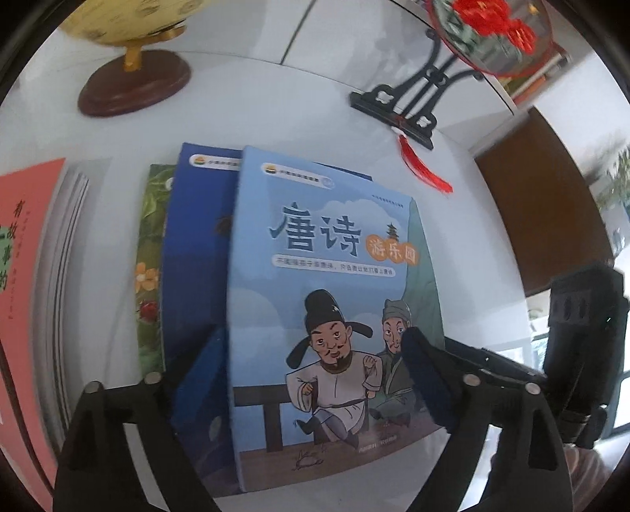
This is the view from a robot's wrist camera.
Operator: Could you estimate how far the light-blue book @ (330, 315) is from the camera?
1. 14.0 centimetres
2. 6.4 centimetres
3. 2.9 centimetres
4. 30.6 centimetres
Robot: 1
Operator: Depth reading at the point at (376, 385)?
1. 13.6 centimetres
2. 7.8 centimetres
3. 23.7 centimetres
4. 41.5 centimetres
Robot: 1
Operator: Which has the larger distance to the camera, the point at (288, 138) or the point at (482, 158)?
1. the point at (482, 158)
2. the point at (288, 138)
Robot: 1
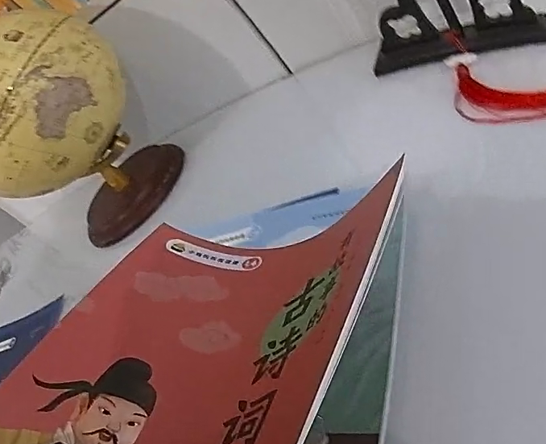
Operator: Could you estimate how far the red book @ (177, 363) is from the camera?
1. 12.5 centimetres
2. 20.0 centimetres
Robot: 2
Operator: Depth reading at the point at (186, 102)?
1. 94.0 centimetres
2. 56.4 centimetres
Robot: 2
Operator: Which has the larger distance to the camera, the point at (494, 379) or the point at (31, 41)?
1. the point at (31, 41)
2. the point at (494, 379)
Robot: 1
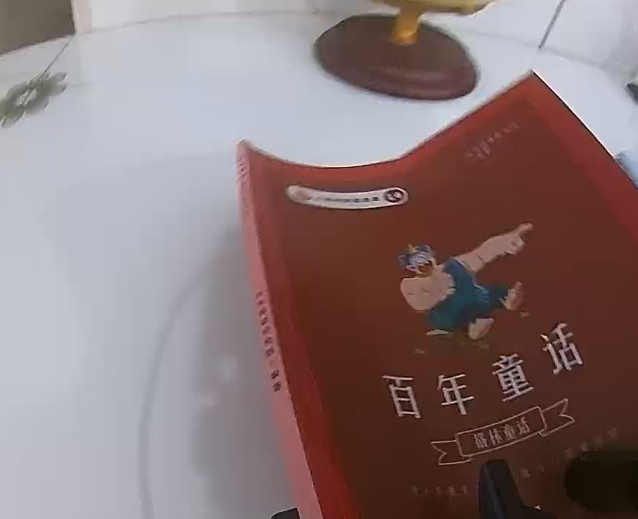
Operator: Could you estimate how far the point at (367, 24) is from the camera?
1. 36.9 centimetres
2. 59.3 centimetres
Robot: 1
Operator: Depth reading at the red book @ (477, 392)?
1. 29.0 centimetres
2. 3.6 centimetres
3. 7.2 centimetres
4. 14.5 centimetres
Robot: 4
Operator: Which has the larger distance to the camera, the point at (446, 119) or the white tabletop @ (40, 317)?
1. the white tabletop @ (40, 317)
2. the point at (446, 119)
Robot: 2
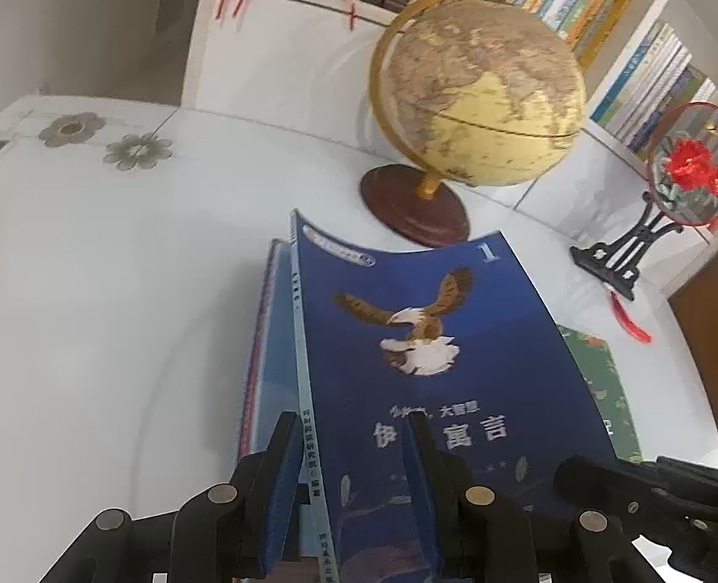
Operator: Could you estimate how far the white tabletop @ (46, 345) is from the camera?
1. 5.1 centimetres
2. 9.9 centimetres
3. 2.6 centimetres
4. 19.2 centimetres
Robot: 4
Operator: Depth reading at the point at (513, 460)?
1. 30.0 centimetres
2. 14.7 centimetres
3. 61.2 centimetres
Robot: 2
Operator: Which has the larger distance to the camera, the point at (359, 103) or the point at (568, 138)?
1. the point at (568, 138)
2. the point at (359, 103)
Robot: 2
